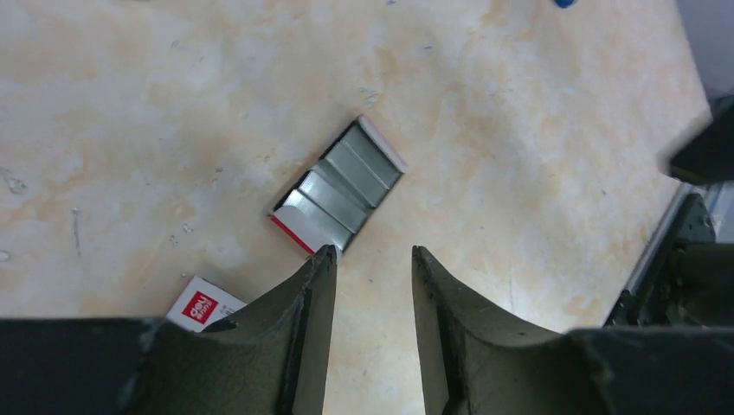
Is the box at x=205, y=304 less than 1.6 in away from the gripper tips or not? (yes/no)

no

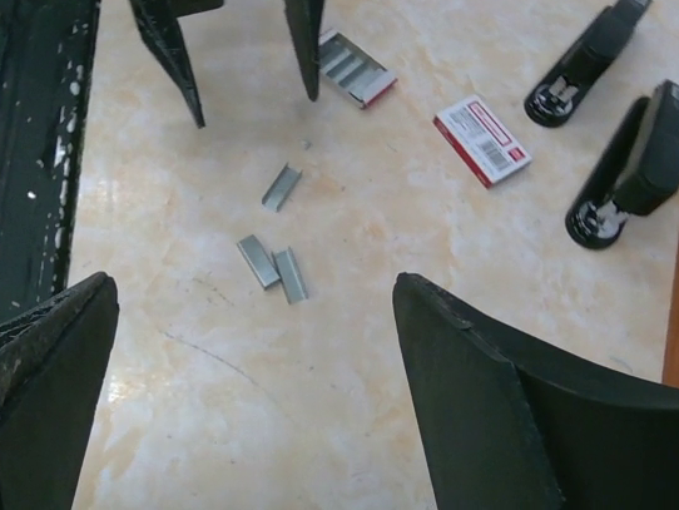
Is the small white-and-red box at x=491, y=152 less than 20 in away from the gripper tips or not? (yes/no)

yes

